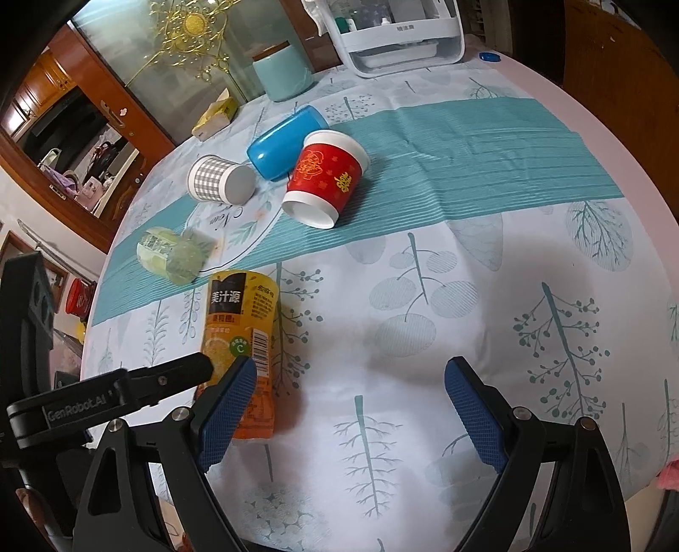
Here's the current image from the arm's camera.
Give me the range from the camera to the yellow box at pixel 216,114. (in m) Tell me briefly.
Roughly 0.56 m from the viewpoint.
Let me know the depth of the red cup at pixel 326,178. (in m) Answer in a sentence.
That's 0.25 m.
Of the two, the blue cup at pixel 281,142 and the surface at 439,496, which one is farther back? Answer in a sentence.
It would be the blue cup at pixel 281,142.
